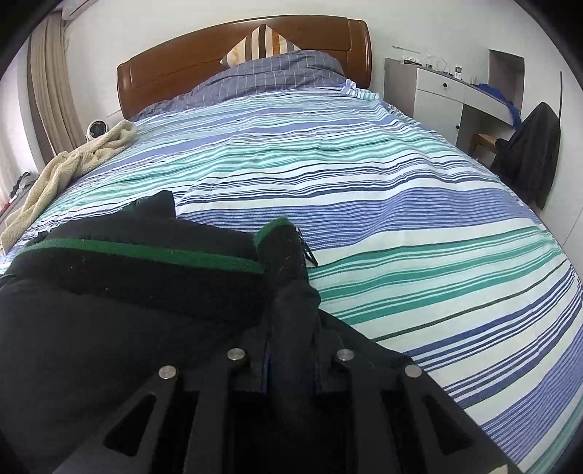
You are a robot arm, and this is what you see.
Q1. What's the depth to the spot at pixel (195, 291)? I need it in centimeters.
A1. about 10.8 cm

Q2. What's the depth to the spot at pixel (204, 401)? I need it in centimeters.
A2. about 5.1 cm

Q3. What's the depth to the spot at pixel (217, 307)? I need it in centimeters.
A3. about 10.7 cm

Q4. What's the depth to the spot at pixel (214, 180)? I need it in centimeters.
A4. about 24.5 cm

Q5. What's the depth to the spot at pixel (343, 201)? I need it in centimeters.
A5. about 19.3 cm

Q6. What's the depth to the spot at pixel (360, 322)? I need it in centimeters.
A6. about 11.4 cm

